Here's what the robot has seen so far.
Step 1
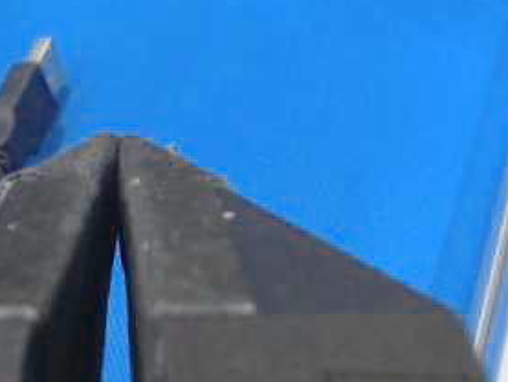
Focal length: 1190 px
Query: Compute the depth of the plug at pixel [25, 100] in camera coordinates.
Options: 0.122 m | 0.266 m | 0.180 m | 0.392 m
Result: 0.266 m
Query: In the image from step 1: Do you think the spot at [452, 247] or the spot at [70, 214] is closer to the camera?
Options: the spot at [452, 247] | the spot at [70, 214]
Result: the spot at [70, 214]
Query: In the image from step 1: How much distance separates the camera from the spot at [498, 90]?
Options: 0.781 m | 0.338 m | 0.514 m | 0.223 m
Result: 0.338 m
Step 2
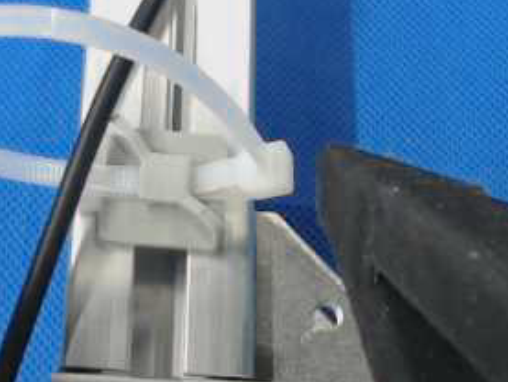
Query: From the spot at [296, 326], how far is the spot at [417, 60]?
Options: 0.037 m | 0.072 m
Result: 0.072 m
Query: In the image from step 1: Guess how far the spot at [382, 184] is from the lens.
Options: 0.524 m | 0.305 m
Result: 0.305 m
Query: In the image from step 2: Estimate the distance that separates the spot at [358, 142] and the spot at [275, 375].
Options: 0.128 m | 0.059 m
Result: 0.059 m
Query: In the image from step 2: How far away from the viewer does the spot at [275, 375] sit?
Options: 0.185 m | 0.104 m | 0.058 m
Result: 0.185 m
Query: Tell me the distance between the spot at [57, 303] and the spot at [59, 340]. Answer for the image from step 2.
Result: 0.007 m.
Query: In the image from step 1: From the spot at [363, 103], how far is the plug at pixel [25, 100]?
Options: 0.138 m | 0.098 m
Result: 0.098 m
